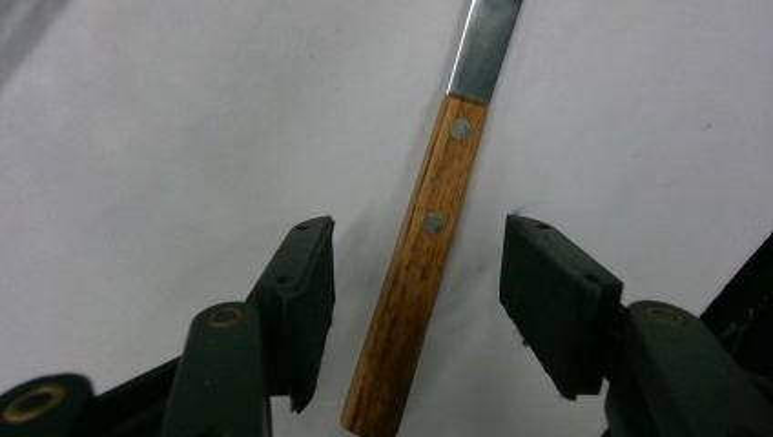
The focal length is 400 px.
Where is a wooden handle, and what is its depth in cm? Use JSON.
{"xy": [380, 388], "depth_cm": 11.1}
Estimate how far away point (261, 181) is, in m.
0.120
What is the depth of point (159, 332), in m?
0.121
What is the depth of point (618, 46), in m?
0.118
